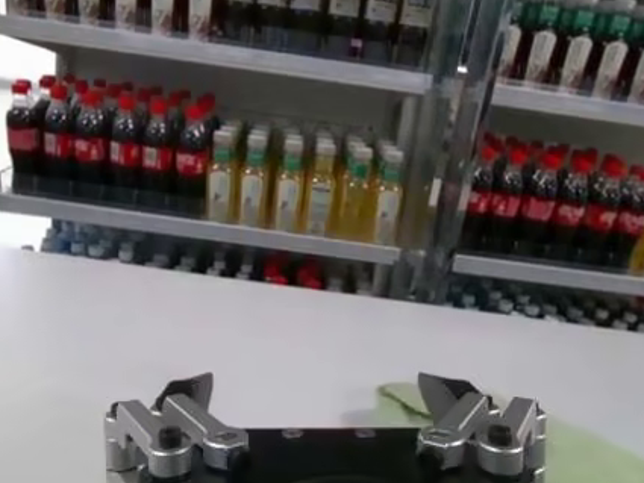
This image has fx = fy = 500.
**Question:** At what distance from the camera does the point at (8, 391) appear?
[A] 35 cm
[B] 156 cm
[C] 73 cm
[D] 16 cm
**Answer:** [A]

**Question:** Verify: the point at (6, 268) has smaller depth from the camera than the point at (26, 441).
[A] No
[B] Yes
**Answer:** [A]

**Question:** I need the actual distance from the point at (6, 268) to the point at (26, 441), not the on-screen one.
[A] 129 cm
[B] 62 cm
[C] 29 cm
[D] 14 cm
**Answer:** [C]

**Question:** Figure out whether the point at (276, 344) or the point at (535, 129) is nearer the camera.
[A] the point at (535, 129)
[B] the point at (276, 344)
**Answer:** [B]

